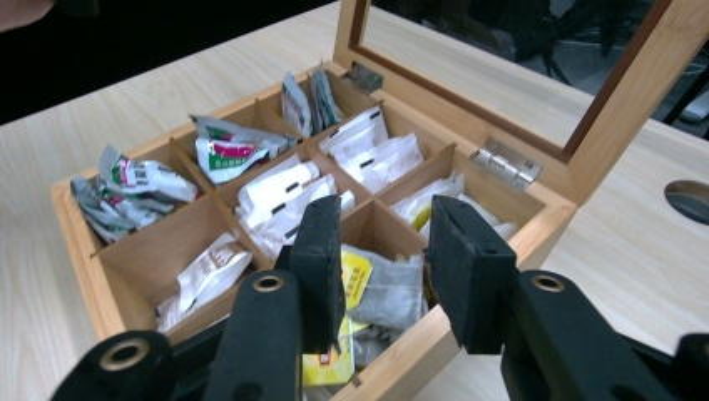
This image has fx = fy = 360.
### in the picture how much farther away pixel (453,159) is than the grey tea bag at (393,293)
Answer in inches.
about 2.1in

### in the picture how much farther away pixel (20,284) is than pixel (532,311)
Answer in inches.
about 8.3in

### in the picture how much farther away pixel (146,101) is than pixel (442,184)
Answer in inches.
about 7.7in

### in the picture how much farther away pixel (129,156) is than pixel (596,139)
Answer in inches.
about 2.4in

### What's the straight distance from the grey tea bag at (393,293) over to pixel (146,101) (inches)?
about 15.7in

